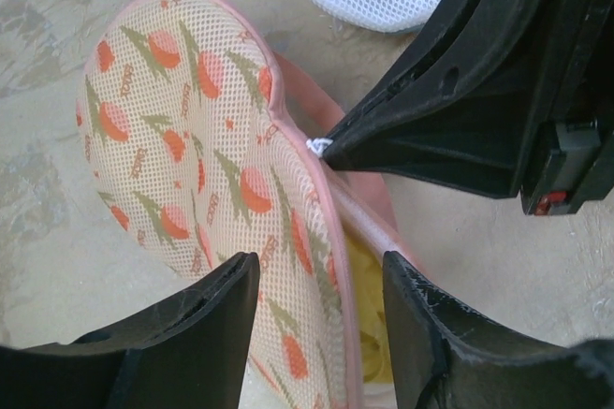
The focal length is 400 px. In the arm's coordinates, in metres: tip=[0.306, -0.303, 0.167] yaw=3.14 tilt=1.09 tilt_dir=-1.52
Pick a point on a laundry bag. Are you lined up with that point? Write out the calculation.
Laundry bag: pixel (219, 188)
Spot straight below the gripper: (321, 259)
Offset right in the image ≈ -0.066 m
Offset up in the image ≈ 0.045 m
Image right, in the arm's axes = (cos(yaw), sin(yaw)) = (cos(3.14), sin(3.14)) = (-1.000, 0.002)
Image up, in the arm's axes = (-sin(yaw), cos(yaw)) = (-0.002, -1.000)
Move = offset right · image right + offset up · image up = -0.066 · (-1.000, 0.002) + 0.045 · (-0.002, -1.000) = (0.066, -0.045) m
New position = tip + move = (0.306, -0.303) + (0.066, -0.045) = (0.372, -0.348) m
Length of the move = √(0.066² + (-0.045)²) = 0.080 m
Lined up (within 0.02 m)? 0.080 ≥ 0.02, so no
